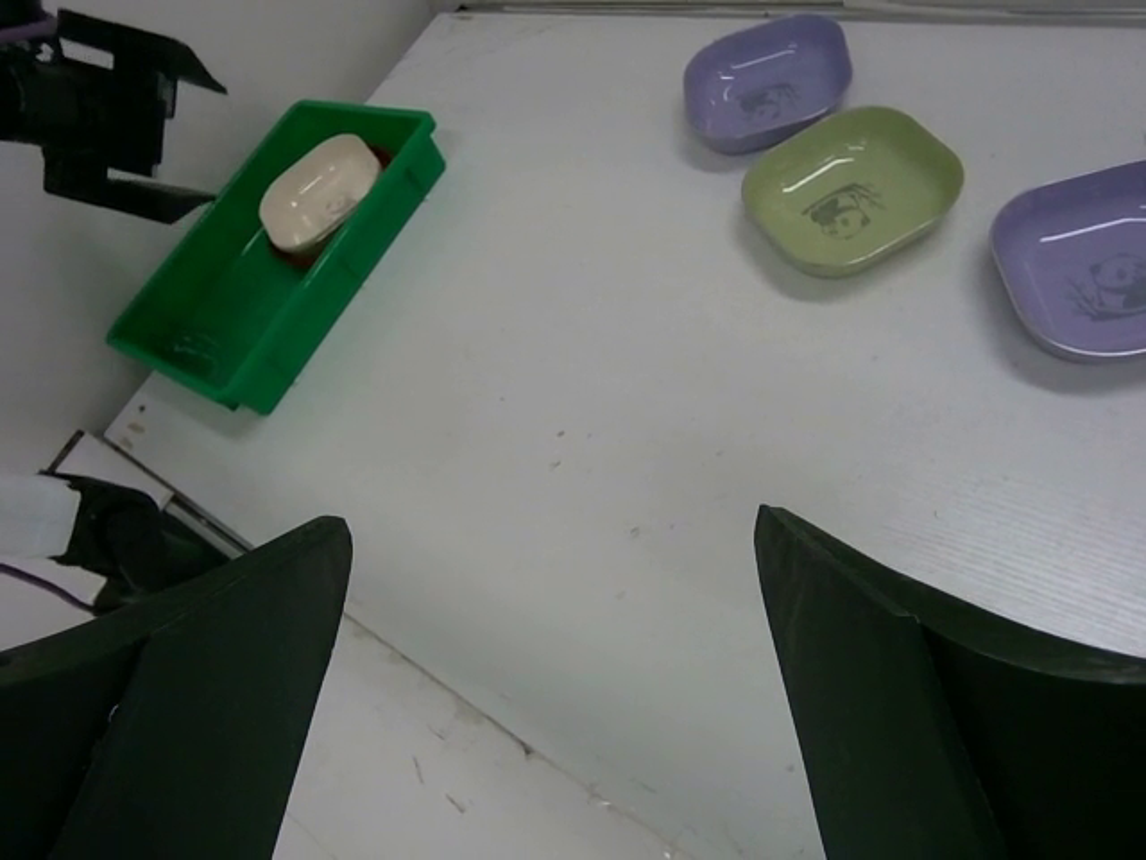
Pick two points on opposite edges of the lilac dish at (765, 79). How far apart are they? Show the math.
True span ≈ 14.4 cm
Edge pixels: (687, 109), (850, 60)
Apparent span = √((850 - 687)² + (109 - 60)²) = 170 px
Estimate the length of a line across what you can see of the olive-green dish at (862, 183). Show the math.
True span ≈ 13.9 cm
Edge pixels: (771, 237), (936, 140)
Apparent span = √((936 - 771)² + (237 - 140)²) = 191 px
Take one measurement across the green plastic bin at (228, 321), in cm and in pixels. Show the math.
True span ≈ 36.6 cm
Edge pixels: (181, 383), (382, 108)
Apparent span = √((382 - 181)² + (383 - 108)²) = 341 px
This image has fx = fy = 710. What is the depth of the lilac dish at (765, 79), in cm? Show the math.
Distance = focal length · true span / apparent span = 710 · 14.4 / 170 = 60.1 cm
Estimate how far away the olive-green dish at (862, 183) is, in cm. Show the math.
Distance = focal length · true span / apparent span = 710 · 13.9 / 191 = 51.7 cm
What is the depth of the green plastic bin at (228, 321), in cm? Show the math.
Distance = focal length · true span / apparent span = 710 · 36.6 / 341 = 76.2 cm
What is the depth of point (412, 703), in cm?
50.4
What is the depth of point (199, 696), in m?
0.090
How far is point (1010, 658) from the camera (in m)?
0.070
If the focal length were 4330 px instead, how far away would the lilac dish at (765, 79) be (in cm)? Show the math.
Distance = focal length · true span / apparent span = 4330 · 14.4 / 170 = 366.8 cm
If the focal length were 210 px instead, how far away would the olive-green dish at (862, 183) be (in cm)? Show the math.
Distance = focal length · true span / apparent span = 210 · 13.9 / 191 = 15.3 cm
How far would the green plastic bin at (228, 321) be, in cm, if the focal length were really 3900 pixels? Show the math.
Distance = focal length · true span / apparent span = 3900 · 36.6 / 341 = 418.6 cm
